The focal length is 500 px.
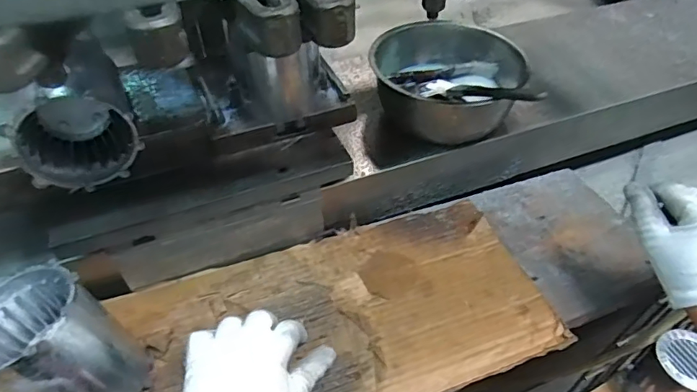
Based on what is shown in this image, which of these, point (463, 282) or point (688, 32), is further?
point (688, 32)

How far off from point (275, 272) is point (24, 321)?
0.719 ft

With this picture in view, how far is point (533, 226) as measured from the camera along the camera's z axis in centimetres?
58.2

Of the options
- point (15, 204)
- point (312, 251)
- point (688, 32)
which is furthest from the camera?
point (688, 32)

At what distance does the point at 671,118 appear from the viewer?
0.747 metres

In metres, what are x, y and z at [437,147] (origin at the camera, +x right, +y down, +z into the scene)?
(0.108, -0.057, 0.600)

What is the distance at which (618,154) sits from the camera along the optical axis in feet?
2.528

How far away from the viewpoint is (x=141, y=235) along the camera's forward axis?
48.5 centimetres

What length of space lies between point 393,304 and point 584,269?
214mm

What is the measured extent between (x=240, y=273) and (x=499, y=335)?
10.73 inches

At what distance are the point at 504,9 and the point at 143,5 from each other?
100.4 cm

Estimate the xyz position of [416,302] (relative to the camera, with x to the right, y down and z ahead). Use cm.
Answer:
(6.9, 10.8, 50.0)

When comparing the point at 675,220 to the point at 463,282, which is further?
the point at 463,282

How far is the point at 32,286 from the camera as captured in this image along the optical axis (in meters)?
0.417

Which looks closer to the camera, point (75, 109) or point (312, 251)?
point (75, 109)

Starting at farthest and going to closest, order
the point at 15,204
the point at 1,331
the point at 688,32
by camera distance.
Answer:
the point at 688,32
the point at 15,204
the point at 1,331

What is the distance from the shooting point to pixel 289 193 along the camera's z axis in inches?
20.45

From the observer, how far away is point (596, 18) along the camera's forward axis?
821mm

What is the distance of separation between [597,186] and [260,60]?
0.524 metres

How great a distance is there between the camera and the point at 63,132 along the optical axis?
0.477 metres

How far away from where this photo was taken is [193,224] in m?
0.493

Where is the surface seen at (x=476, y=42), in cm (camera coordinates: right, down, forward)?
(16.2, -19.1, 63.4)

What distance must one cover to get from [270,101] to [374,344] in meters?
0.259
